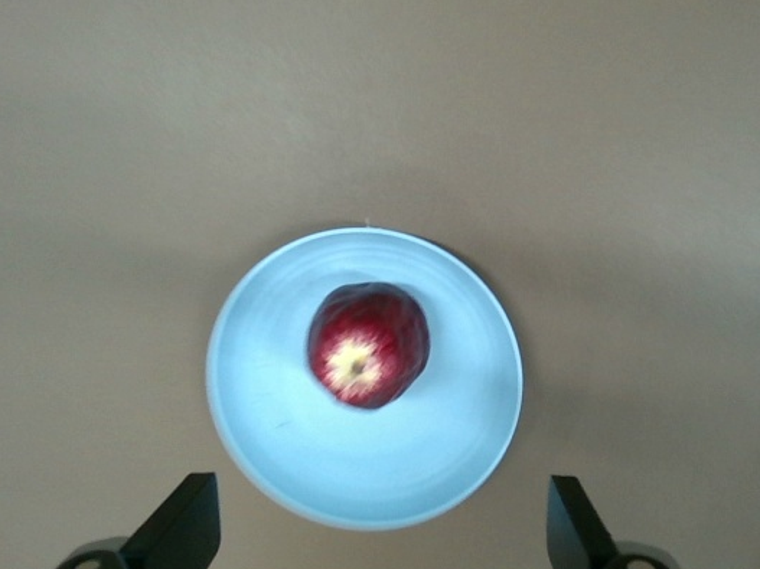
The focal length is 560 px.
Query: Perspective aside, which is larger in reality, the blue plate near (348,467) or the dark red apple near (367,337)?
A. the blue plate
B. the dark red apple
Result: A
Query: Toward the dark red apple near (367,337) in the image: is the blue plate near (348,467) moved up or down?
A. up
B. down
Result: A
